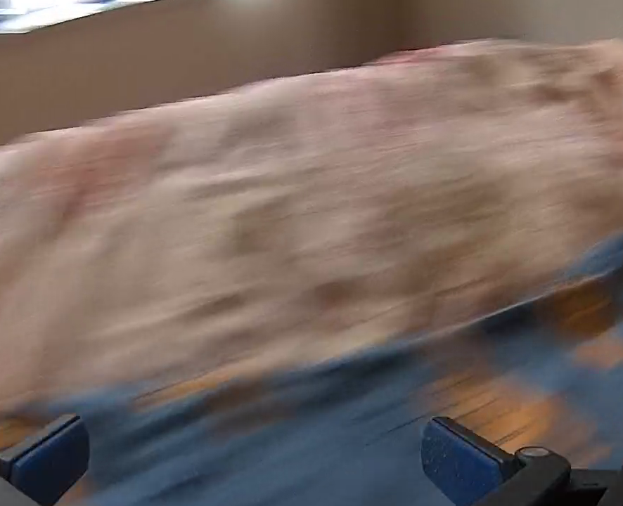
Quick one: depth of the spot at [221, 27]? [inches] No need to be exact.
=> Around 58 in
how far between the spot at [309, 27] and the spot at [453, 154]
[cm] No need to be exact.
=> Around 130 cm
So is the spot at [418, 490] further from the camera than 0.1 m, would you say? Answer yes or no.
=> Yes
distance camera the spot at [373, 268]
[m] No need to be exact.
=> Around 0.28 m
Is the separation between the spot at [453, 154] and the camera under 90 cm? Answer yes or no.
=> Yes
